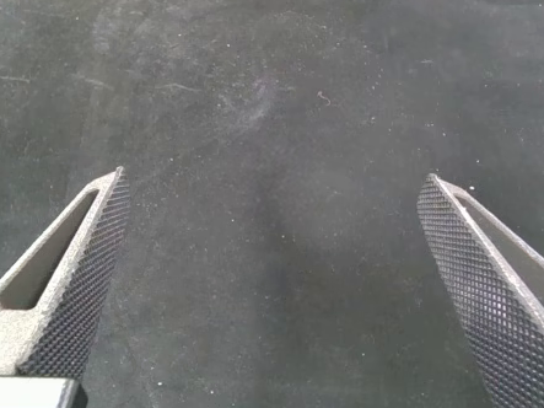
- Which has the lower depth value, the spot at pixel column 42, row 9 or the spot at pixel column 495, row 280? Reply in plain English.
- It looks like the spot at pixel column 495, row 280 is nearer.
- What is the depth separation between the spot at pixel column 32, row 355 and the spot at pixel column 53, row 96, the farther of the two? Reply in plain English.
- The spot at pixel column 53, row 96 is 17.4 cm farther back.
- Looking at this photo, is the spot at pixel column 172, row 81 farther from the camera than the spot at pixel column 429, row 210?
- Yes
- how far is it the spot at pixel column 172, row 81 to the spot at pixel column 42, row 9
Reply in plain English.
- I'd say 12.0 cm.
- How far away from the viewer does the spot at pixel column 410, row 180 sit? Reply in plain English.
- It's roughly 23.3 cm from the lens.
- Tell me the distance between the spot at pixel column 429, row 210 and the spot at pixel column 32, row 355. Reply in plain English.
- Approximately 11.6 cm.
